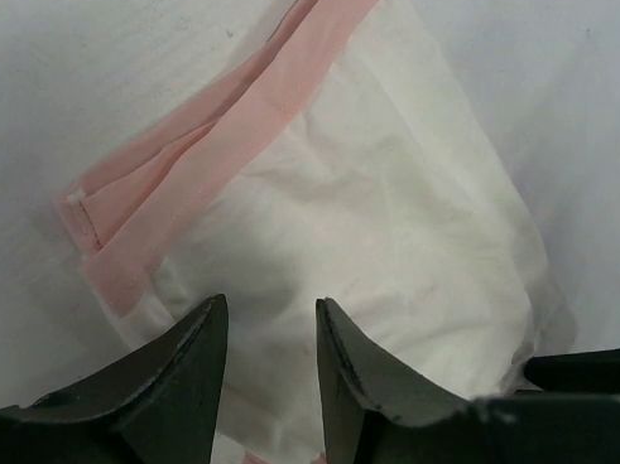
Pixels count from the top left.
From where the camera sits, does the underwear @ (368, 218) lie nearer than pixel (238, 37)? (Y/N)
N.
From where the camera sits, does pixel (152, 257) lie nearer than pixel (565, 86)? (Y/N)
Y.
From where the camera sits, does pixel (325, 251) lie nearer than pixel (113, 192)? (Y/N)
N.
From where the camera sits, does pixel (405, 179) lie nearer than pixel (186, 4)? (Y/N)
N.
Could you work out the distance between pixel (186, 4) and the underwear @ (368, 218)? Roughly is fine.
9 centimetres.
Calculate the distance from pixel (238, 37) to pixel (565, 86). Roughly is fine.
21 centimetres.
